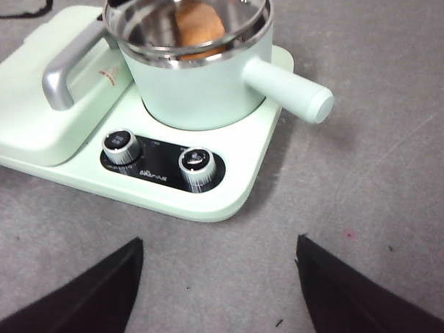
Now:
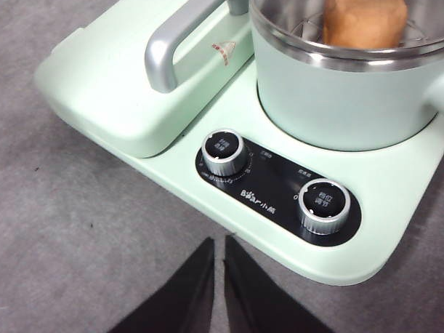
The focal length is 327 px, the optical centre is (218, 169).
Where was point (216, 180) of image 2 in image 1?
[119, 169]
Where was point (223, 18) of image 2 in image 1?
[105, 52]
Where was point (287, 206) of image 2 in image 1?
[174, 173]
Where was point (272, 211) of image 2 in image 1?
[165, 179]
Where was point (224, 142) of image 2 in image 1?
[118, 137]
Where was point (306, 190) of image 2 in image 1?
[183, 156]
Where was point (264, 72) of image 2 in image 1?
[140, 84]
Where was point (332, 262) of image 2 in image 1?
[209, 201]
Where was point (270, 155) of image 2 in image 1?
[158, 143]
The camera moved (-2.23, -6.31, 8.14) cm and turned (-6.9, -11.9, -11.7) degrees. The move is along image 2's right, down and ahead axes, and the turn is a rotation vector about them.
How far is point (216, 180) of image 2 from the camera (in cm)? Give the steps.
Match in image 1: (119, 169)
Lens distortion: small
Without the rotation = (119, 169) rotated by (6.9, 11.9, 11.7) degrees = (195, 118)
Parallax in y = 118 − 180 = -62 px
Pixels from centre = 118 − 169 = -51 px
Depth = (focal length × move down − pixels from centre × move ahead) / parallax = (327 × (-6.31) − (-51) × 8.14) / (-62) = (-2063.37 − (-415.14)) / (-62) = -1648.23 / (-62) = 26.6 cm
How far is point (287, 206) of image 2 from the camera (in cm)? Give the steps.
Match in image 1: (174, 173)
Lens distortion: small
Without the rotation = (174, 173) rotated by (6.9, 11.9, 11.7) degrees = (246, 132)
Parallax in y = 132 − 206 = -74 px
Pixels from centre = 132 − 169 = -37 px
Depth = (focal length × move down − pixels from centre × move ahead) / parallax = (327 × (-6.31) − (-37) × 8.14) / (-74) = (-2063.37 − (-301.18)) / (-74) = -1762.19 / (-74) = 23.8 cm
